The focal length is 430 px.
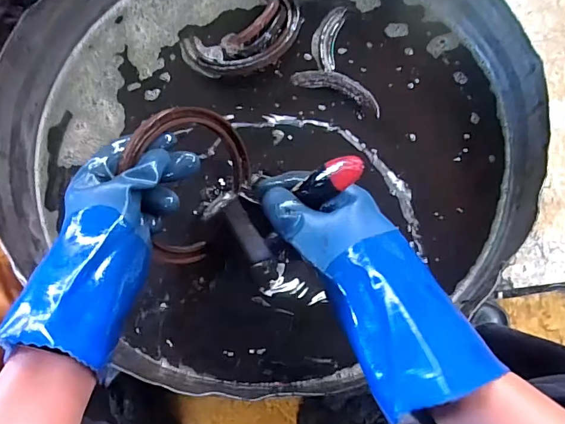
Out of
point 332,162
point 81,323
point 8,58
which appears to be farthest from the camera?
point 8,58

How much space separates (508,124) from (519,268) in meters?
0.345

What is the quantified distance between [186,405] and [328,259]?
1.680 ft

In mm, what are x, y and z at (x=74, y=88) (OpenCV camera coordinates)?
(-251, -150, 513)

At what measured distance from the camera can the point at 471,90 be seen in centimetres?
51.7

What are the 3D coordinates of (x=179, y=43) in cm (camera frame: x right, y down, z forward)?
(-12.9, -21.0, 53.3)

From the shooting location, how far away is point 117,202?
333 millimetres

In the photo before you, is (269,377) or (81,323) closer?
(81,323)

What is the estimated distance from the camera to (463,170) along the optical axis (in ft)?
1.617

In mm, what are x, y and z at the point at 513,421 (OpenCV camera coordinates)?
(139, 126, 267)

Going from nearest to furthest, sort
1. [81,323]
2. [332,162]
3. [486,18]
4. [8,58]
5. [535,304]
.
1. [81,323]
2. [332,162]
3. [8,58]
4. [486,18]
5. [535,304]

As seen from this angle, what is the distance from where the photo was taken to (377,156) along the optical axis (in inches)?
19.61

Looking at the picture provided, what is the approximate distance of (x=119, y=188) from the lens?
13.19 inches

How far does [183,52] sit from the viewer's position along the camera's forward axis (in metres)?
0.530

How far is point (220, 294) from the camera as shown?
45.8 cm

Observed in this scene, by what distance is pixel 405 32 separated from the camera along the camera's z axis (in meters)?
0.537

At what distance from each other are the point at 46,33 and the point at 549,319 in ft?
2.725

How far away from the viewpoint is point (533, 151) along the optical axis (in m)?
0.450

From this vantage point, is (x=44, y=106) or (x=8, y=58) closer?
(x=8, y=58)

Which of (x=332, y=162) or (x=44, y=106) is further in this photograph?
(x=44, y=106)

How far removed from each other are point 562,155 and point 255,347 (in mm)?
682

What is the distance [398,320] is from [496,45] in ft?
1.262

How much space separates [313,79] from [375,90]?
76 mm
